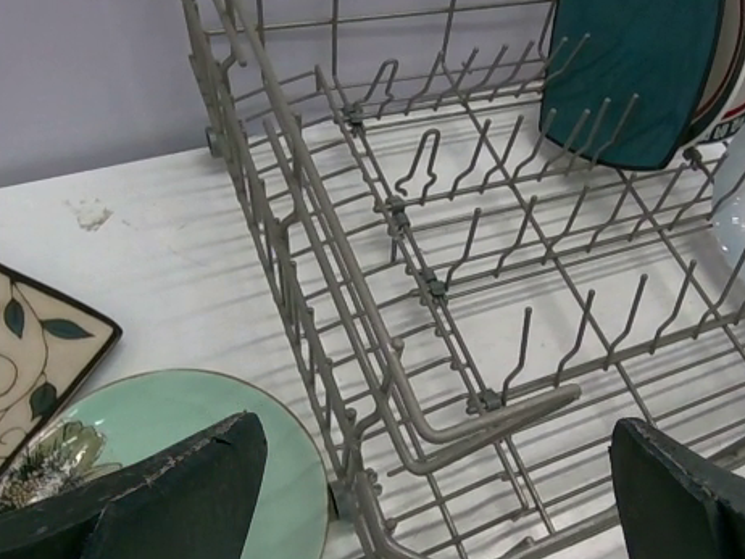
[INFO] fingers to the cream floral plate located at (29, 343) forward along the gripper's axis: 7.8 inches
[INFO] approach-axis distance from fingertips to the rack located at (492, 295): 11.5 inches
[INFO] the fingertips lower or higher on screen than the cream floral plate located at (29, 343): lower
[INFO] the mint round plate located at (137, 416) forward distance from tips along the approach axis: 6.2 inches
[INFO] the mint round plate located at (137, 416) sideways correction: left by 8.4 inches
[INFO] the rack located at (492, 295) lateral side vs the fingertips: right
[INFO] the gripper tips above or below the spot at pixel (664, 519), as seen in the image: above
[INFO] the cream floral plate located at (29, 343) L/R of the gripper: left
